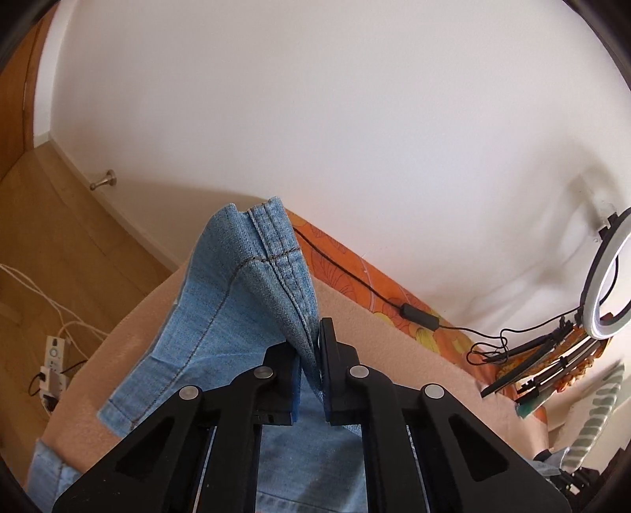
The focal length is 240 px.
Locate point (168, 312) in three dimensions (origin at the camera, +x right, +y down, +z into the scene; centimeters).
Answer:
(-11.5, 4.1, 16.8)

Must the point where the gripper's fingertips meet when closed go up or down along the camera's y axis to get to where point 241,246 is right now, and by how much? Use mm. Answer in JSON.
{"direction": "up", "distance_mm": 42}

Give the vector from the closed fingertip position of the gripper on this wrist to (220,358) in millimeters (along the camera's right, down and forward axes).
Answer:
(-69, 39, 35)

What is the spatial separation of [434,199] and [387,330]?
0.202 metres

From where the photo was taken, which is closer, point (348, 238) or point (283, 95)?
point (283, 95)

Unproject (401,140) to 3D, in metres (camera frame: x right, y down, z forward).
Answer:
(0.125, -0.168, 0.291)

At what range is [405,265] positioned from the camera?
39.7cm

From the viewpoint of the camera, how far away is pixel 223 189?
1.416 ft

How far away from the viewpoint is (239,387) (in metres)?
0.069

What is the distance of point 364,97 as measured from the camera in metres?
0.272

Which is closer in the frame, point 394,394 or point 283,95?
point 394,394

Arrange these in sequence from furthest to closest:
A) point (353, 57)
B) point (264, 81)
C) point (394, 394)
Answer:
point (264, 81)
point (353, 57)
point (394, 394)

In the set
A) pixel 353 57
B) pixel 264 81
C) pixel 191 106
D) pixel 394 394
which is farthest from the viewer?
pixel 191 106

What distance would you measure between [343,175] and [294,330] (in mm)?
300

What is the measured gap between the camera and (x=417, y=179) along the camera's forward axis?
0.314 meters

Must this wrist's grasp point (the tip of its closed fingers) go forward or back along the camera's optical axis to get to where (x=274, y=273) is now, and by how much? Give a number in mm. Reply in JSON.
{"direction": "back", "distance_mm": 21}

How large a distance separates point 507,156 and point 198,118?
524mm

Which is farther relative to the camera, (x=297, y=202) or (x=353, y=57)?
(x=297, y=202)

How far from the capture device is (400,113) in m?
0.270

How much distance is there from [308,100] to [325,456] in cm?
42.0

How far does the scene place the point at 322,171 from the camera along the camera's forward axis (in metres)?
0.356

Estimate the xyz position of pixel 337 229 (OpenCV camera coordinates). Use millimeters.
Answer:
(44, -53, 403)

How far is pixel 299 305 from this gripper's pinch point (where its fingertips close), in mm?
28

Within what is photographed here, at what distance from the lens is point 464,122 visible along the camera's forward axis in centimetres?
24.1

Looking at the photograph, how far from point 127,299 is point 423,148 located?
68.2cm

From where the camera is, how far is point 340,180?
35.5 cm

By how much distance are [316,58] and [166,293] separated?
1.158ft
